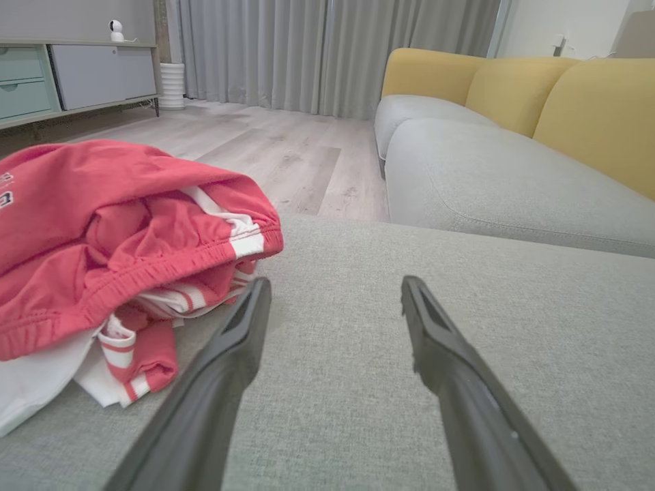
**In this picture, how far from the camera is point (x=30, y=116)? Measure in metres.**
1.610m

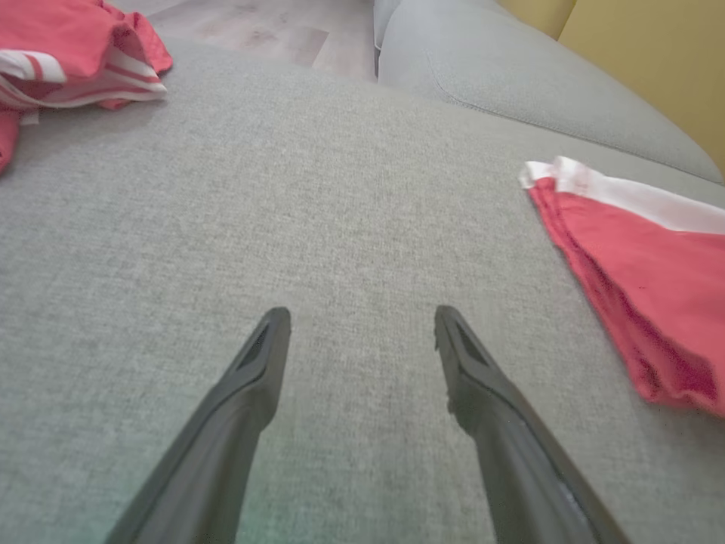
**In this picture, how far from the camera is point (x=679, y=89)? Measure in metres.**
0.796m

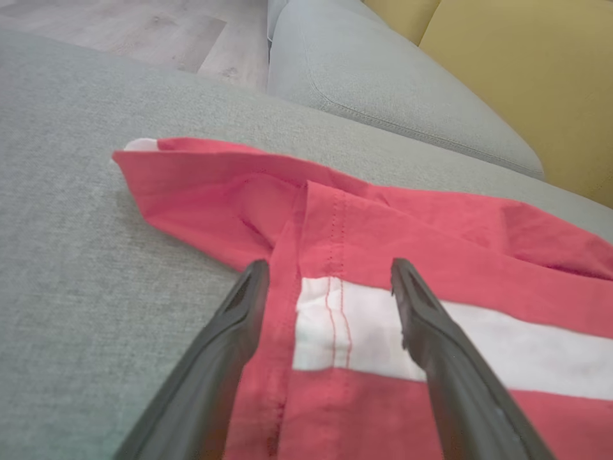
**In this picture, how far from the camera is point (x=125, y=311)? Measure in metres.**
0.111m

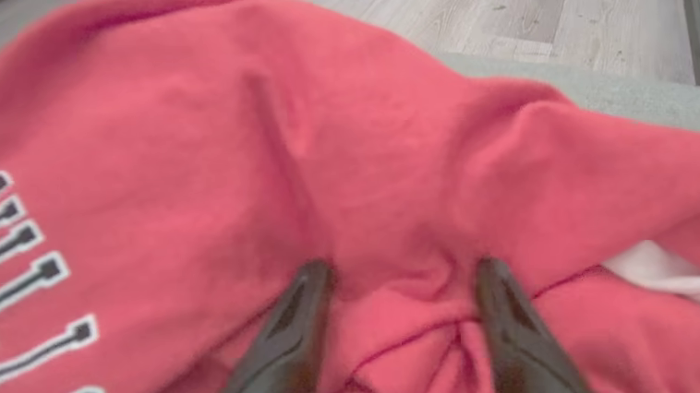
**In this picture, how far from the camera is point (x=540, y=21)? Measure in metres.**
1.065m

